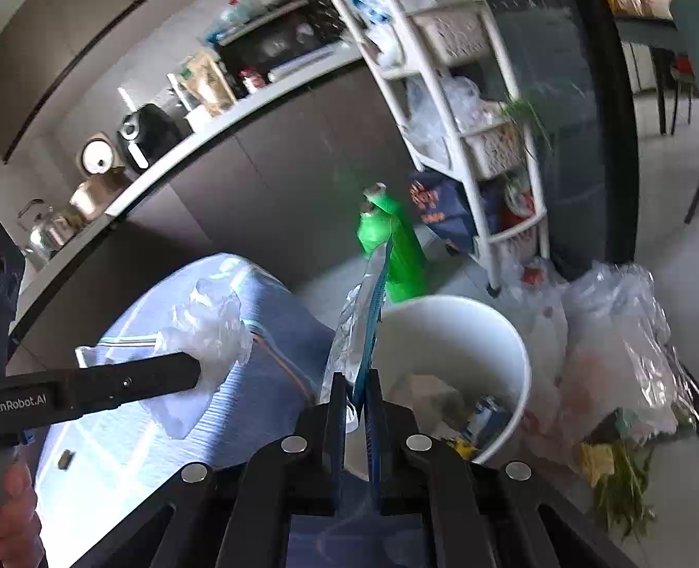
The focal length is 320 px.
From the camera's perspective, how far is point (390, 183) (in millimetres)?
1139

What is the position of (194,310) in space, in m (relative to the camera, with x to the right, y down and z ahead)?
(-0.079, 0.012, 0.150)

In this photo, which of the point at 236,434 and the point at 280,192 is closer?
the point at 236,434

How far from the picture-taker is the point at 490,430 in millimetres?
310

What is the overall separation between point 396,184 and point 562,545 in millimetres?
1192

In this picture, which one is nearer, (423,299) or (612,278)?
(423,299)

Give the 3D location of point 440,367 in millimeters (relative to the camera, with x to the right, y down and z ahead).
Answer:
(109, 99, 365)

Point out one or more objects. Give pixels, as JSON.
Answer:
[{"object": "flat foil pouch", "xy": [363, 311]}]

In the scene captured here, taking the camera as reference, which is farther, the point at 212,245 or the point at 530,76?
the point at 212,245

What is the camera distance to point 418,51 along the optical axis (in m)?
0.49

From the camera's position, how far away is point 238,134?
0.96 metres

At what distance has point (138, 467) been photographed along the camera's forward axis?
185 mm

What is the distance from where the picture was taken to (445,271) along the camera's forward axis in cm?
103.9

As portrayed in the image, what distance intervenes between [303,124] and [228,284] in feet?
2.75

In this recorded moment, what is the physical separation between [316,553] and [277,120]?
1.12 m

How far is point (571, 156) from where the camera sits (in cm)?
52.8

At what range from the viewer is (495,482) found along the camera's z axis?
0.200 feet

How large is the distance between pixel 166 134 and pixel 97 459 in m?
1.32
